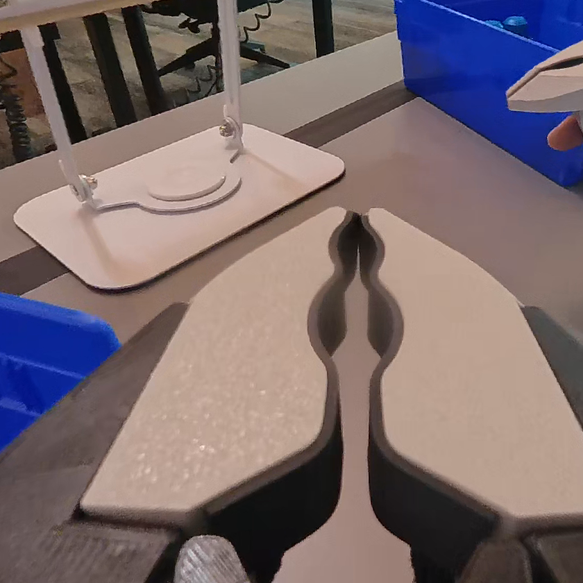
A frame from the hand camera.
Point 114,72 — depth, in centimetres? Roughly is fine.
~199 cm
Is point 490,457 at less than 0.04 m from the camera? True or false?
False
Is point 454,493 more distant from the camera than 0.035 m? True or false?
True
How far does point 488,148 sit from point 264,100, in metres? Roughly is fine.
~0.26 m
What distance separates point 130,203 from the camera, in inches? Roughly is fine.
~18 in
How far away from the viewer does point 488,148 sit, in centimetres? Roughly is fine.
~47 cm
